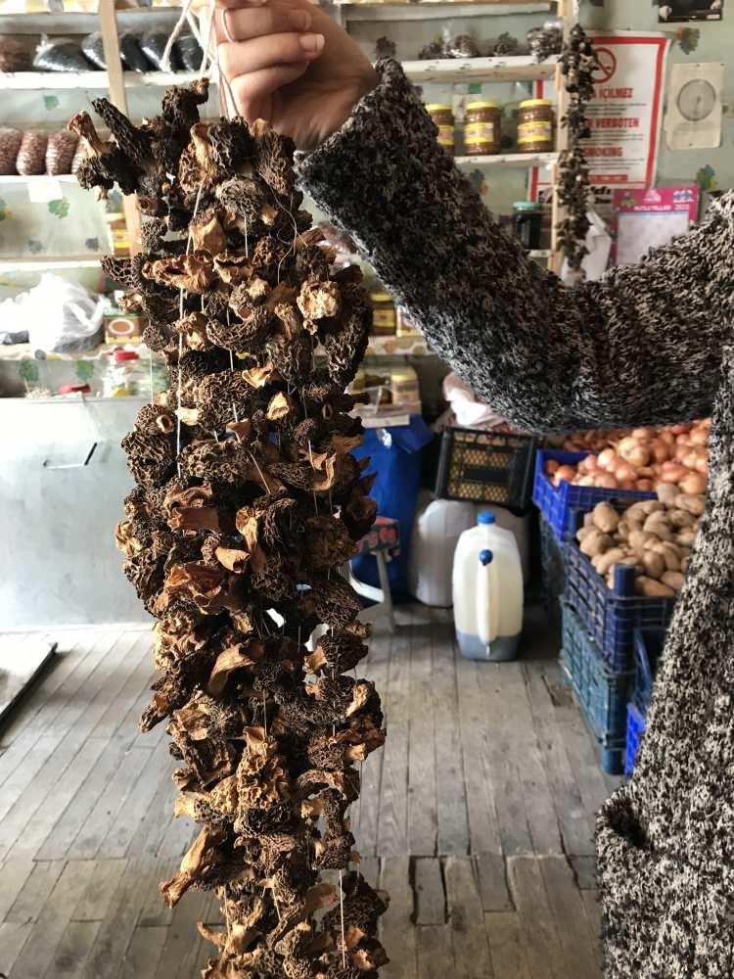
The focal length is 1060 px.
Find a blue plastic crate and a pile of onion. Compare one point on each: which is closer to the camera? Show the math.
Blue plastic crate: at (596, 689), depth ≈ 211.5 cm
Pile of onion: at (645, 461), depth ≈ 242.0 cm
Compare the depths: 211.5 < 242.0
Closer to the camera: blue plastic crate
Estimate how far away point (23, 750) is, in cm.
226.9
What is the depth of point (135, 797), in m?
2.082
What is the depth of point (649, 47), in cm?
261.0
